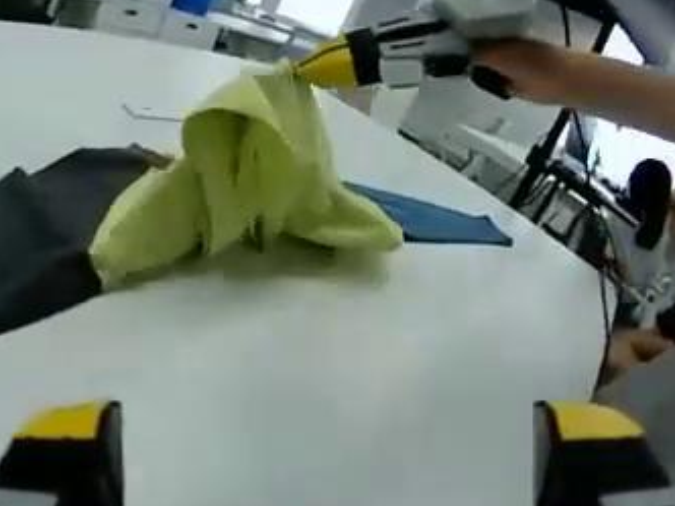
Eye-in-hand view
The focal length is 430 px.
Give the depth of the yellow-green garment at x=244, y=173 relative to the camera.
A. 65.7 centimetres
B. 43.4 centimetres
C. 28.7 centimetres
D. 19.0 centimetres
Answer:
C. 28.7 centimetres
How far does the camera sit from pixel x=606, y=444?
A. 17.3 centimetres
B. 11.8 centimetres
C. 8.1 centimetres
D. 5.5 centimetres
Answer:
C. 8.1 centimetres
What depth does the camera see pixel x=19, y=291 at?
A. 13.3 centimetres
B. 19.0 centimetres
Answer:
B. 19.0 centimetres
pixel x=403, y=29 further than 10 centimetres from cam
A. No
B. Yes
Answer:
B. Yes
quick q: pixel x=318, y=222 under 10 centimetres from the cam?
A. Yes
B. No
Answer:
B. No
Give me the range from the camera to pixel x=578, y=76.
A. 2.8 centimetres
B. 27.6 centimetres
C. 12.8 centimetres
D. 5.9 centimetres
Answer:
B. 27.6 centimetres
